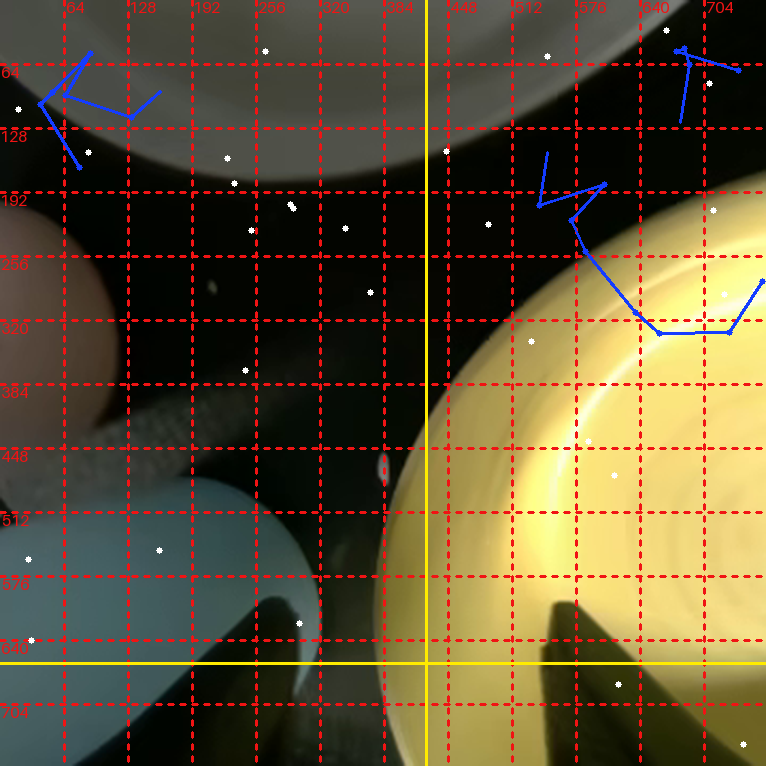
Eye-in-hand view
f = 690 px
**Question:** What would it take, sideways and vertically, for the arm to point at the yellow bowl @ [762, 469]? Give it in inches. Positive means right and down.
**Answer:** 2.3, -0.4

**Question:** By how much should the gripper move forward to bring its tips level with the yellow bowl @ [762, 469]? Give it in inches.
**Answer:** 1.1

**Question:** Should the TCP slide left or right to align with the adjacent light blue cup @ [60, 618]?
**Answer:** left

